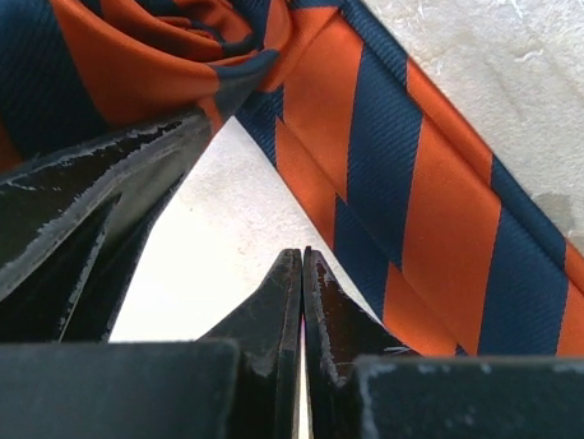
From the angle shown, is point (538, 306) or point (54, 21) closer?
point (54, 21)

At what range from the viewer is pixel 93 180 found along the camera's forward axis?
84 mm

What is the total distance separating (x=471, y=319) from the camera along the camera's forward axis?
137 millimetres

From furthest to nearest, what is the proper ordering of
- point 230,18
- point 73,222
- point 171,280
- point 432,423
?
point 171,280, point 230,18, point 73,222, point 432,423

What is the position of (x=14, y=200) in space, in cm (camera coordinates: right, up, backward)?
(-3.9, 0.3, -7.2)

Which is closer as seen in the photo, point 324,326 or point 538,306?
point 324,326

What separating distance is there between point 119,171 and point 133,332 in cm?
18.1

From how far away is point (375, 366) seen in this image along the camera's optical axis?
0.035 metres

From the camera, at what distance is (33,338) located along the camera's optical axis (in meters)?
0.085

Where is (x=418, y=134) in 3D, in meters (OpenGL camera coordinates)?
(0.033, 0.022, -0.131)

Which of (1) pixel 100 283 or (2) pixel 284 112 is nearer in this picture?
(1) pixel 100 283

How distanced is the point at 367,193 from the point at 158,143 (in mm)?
64

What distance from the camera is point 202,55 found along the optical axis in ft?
0.381

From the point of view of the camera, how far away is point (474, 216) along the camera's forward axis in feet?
0.422

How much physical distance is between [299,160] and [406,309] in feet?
0.183

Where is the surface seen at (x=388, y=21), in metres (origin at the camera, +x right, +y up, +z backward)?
(0.026, 0.054, -0.134)

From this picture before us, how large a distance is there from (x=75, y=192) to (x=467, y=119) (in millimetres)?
98

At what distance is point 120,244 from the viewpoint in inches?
4.47

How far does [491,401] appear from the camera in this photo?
1.24 inches

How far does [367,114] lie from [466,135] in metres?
0.026

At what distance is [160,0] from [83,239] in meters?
0.064

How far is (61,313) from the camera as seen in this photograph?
0.090 meters

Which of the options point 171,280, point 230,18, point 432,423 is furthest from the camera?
point 171,280
